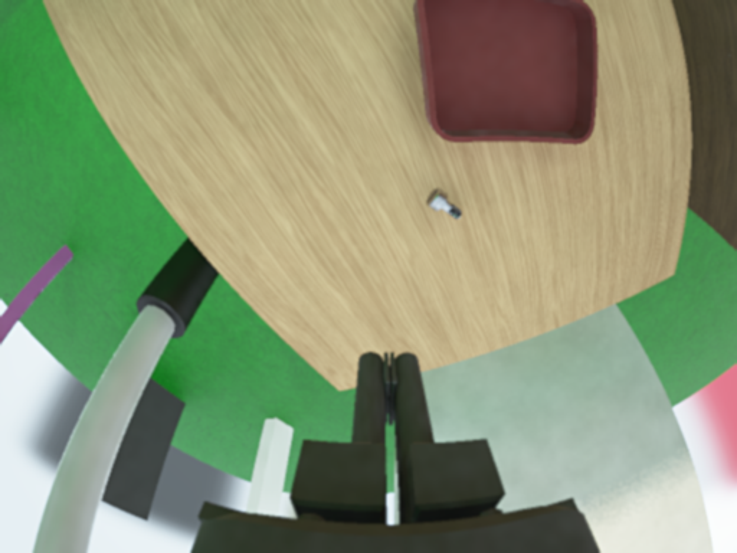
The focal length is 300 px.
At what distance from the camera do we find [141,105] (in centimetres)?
19.9

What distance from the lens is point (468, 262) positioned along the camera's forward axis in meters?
0.30

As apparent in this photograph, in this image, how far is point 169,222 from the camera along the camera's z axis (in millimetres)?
983

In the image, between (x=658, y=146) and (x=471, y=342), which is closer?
(x=658, y=146)

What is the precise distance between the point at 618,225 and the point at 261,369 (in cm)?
169.1

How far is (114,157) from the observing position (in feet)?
2.61

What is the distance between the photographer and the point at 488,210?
0.27 m

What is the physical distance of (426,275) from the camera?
1.042 ft

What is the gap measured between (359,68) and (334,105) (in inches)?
1.45

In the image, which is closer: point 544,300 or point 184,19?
point 184,19

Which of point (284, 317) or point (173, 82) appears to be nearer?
point (173, 82)

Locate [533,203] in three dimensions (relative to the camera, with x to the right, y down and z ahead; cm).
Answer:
(16.0, -7.1, 25.6)

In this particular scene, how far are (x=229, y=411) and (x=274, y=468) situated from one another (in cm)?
59.3

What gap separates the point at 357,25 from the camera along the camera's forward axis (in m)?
0.17

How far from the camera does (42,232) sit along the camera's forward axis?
100.6cm

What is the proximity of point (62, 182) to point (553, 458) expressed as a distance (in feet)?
6.57

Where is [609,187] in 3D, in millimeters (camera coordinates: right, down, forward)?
(252, -93, 233)
